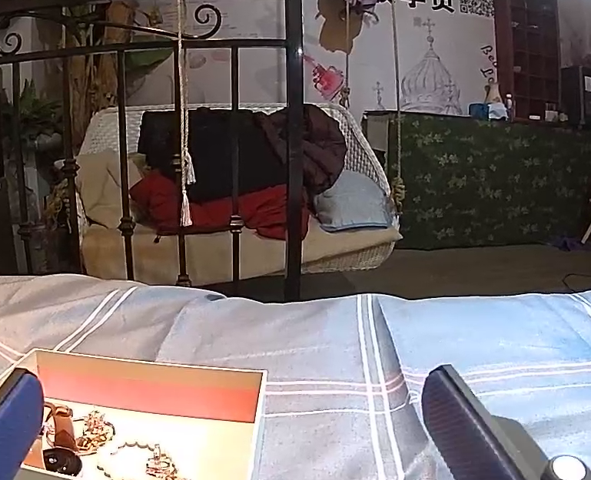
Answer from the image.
Query: If I'm looking through this camera, how far away is the point at (415, 321) in meters? Format: JSON
Result: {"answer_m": 0.53}
Query: Estimate the distance between the camera and the point at (273, 218). Give it in meters. Format: JSON
Result: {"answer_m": 1.51}
Query: Estimate depth: the point at (34, 41). Give it in meters. Format: JSON
Result: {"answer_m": 2.04}
